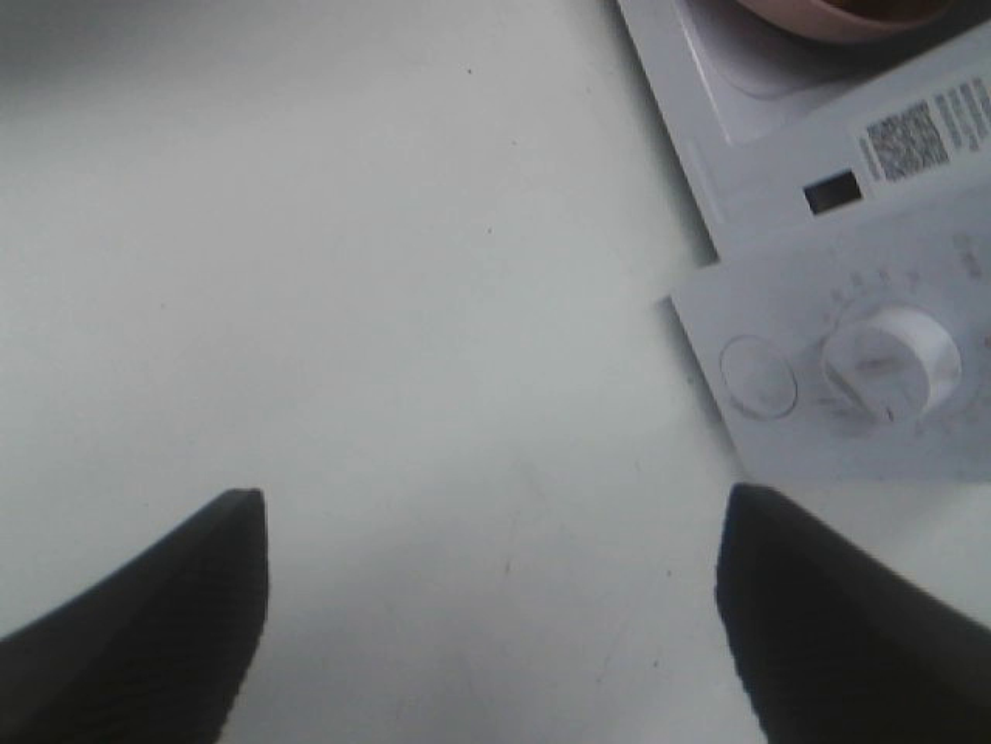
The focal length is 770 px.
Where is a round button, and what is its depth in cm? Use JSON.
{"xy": [759, 377], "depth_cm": 31.0}
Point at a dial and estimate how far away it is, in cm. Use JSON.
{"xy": [891, 361], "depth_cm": 24.0}
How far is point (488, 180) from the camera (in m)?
0.325
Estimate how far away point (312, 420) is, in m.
0.276
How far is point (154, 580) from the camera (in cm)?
8.8
